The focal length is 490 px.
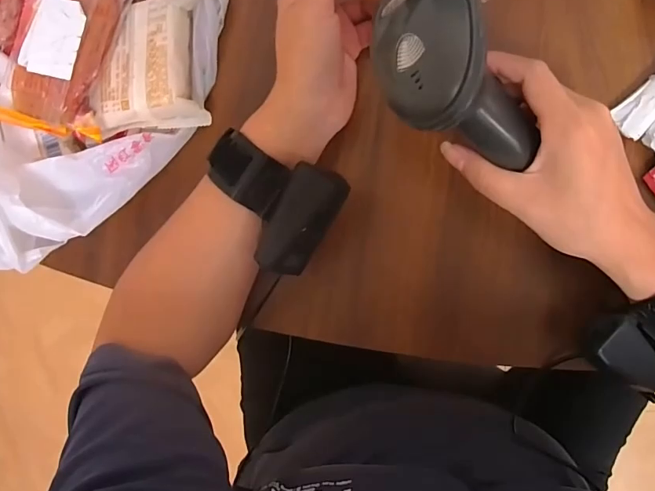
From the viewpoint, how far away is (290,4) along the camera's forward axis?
278 mm

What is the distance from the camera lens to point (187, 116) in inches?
13.37

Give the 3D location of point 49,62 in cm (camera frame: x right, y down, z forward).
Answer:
(-20.3, -12.1, 28.7)

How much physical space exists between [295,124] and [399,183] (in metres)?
0.092

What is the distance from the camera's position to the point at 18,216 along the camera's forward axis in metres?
0.300

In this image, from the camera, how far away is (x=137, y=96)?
0.322m

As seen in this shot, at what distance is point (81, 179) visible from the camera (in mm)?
325

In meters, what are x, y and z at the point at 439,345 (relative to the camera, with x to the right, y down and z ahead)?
(0.077, 0.072, 0.329)

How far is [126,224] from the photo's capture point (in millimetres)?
372

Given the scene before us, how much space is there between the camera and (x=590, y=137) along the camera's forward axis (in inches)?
8.46

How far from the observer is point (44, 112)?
0.304 metres

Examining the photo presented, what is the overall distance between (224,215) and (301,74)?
0.100 meters

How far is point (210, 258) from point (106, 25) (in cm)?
18.3

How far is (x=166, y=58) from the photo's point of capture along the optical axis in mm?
319

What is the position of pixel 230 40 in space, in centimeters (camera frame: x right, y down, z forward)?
(-7.9, -16.1, 35.7)
